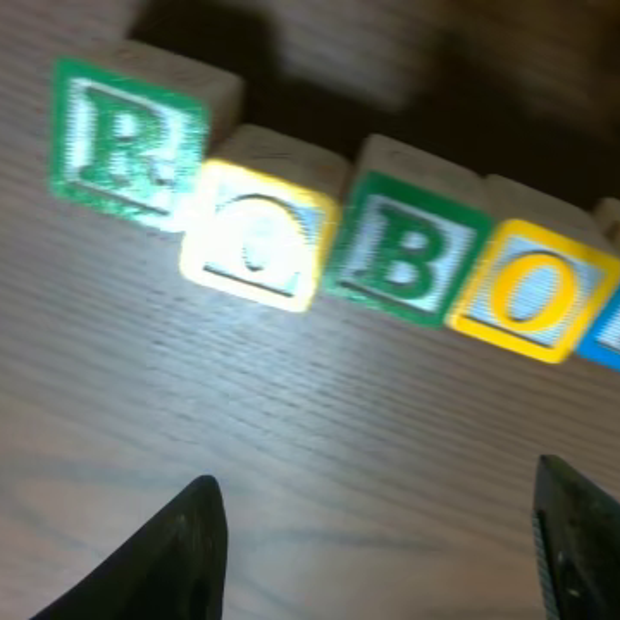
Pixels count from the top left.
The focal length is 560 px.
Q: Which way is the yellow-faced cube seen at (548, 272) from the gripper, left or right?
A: The answer is right.
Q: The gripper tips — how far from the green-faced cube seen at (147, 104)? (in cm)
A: It measures 8.5 cm.
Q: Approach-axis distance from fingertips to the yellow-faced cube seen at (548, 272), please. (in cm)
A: The yellow-faced cube seen at (548, 272): 4.0 cm.
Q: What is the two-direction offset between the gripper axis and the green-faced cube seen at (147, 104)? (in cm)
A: You'd move 4.1 cm to the left and 6.2 cm up.
